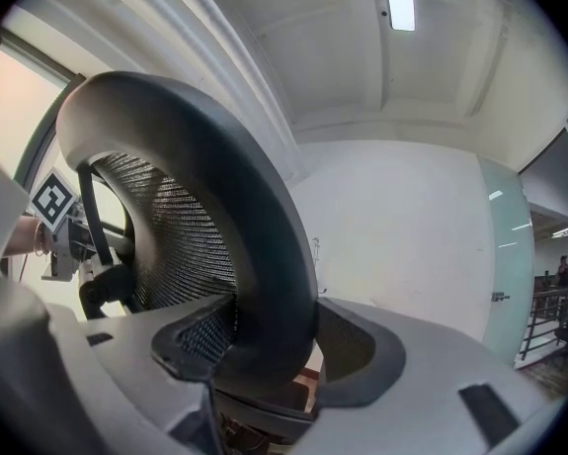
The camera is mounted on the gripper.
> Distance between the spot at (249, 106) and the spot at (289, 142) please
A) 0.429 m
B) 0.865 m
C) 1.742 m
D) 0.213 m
A
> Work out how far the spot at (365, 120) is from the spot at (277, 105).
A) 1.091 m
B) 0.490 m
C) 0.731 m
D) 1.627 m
D
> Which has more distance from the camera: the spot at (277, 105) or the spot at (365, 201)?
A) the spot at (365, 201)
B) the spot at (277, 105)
A
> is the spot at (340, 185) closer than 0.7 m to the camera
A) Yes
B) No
B
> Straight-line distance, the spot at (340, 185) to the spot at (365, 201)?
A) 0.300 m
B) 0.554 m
A
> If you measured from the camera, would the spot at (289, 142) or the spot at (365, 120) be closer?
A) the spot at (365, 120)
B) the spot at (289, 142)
B
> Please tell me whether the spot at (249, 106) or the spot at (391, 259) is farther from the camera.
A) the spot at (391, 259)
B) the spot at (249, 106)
A
